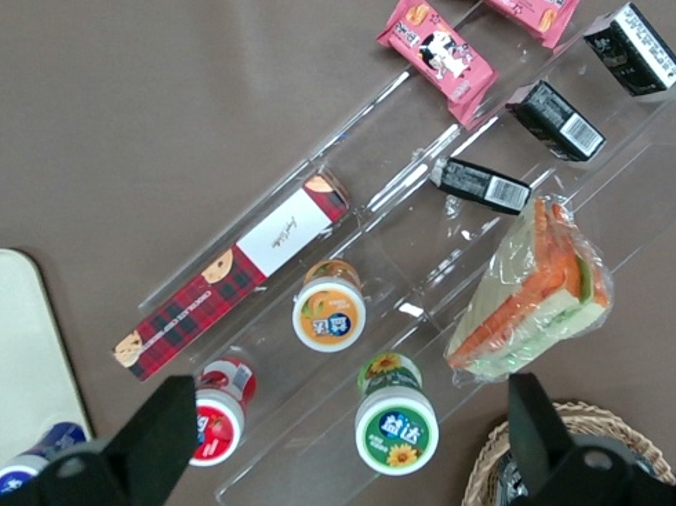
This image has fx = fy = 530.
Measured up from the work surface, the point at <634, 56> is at 14 cm.
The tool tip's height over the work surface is 41 cm.
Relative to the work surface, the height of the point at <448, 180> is 14 cm.
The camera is 56 cm above the work surface.
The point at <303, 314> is 17 cm above the work surface.
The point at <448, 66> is 6 cm above the work surface.
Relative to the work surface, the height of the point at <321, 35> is 0 cm.
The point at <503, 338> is 21 cm above the work surface.
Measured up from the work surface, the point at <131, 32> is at 0 cm.
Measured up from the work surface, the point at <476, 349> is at 19 cm.
